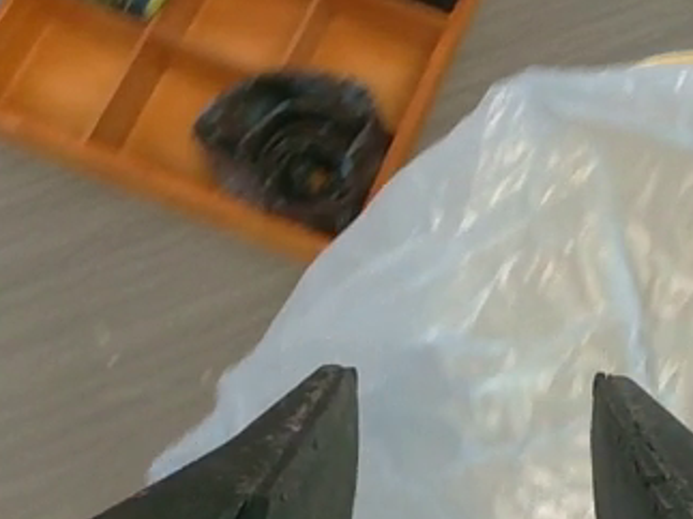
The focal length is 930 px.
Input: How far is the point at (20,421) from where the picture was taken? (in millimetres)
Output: Its depth is about 568 millimeters.
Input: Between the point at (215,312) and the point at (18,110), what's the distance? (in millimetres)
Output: My estimate is 184 millimeters.
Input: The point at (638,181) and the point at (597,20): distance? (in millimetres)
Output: approx 469 millimeters
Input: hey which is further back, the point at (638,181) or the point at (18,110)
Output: It's the point at (18,110).
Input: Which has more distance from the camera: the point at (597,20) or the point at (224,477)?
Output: The point at (597,20) sits farther back.
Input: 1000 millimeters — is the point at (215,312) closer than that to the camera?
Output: yes
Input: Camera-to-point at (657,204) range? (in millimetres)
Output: 217 millimeters from the camera.
